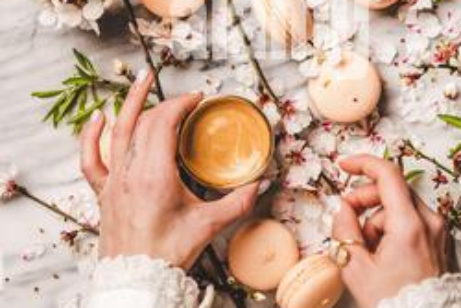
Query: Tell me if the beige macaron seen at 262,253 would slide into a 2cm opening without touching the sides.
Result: No.
